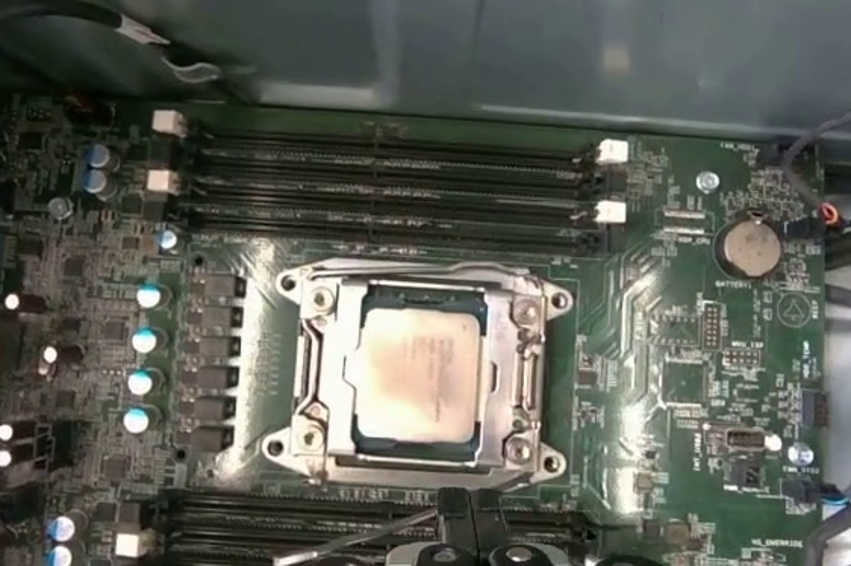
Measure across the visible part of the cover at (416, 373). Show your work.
Real size ~ 8.3 cm
Opposite edges: (294, 368), (542, 379)
Size in pixels = sqrt((542 - 294)**2 + (379 - 368)**2) = 248 px
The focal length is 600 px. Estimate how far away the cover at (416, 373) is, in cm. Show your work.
Depth = focal length * real size / size in pixels = 600 * 8.3 / 248 = 20.1 cm
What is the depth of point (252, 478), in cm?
20.2
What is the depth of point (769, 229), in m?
0.209
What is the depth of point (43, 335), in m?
0.203
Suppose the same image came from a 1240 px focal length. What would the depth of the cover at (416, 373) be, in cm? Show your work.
Depth = focal length * real size / size in pixels = 1240 * 8.3 / 248 = 41.5 cm
